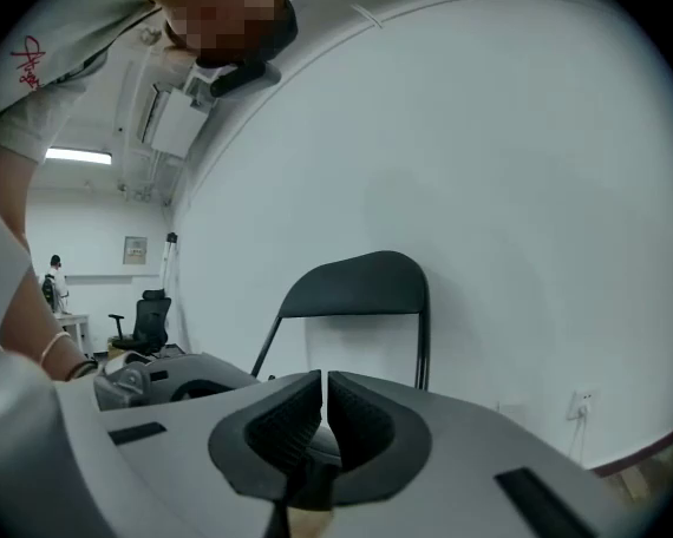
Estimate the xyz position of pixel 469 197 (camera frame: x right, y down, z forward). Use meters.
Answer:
(0.362, -0.196, 0.415)

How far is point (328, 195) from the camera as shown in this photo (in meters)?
0.658

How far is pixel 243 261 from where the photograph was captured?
97.6 cm

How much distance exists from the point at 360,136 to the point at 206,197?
5.456 feet

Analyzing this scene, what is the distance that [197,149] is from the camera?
1942 mm

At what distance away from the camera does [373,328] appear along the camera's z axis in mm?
533

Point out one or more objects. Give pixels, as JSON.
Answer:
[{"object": "office chair", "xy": [151, 315]}]

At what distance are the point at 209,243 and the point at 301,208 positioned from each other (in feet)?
3.671

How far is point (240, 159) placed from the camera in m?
1.096

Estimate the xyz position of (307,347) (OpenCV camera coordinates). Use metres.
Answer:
(-0.114, 0.316, 0.671)

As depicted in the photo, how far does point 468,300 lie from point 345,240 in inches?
16.25

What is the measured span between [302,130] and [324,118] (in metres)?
0.127

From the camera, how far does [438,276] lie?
1.483ft

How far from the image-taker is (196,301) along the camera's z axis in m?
1.556

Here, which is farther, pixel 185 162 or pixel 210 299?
pixel 185 162

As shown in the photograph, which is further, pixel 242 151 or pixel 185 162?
pixel 185 162

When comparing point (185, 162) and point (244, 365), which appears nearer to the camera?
point (244, 365)

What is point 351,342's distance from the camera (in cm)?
57.1
